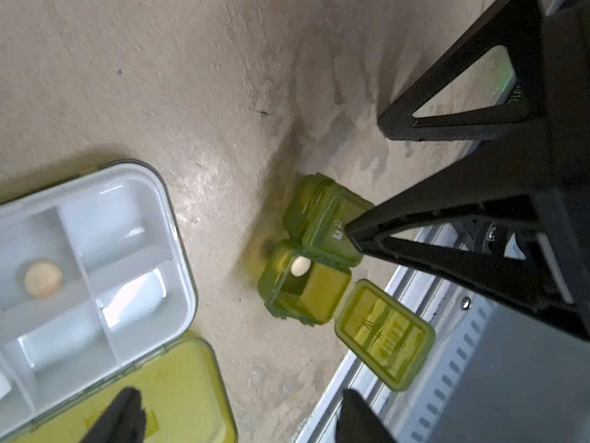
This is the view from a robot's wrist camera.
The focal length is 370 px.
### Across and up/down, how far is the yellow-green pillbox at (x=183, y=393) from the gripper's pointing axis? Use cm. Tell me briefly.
Shift 2.6cm to the left and 5.4cm down.

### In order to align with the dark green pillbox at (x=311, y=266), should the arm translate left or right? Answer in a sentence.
Horizontally, the dark green pillbox at (x=311, y=266) is offset from the gripper to the right.

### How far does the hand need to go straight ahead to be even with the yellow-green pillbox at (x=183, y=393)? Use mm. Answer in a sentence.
The gripper's remaining advance to be level with the yellow-green pillbox at (x=183, y=393) is 44mm.

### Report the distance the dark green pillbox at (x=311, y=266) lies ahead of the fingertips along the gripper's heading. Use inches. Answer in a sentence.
Along the gripper's pointing direction, the dark green pillbox at (x=311, y=266) lies ahead of the fingertips by 2.8in.

